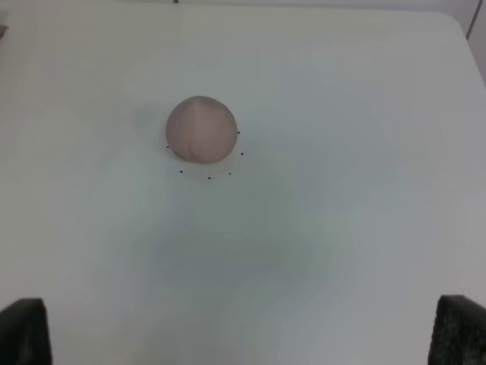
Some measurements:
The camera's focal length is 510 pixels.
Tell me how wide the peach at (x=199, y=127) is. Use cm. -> 6.8
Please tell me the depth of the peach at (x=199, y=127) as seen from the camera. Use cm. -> 46.8
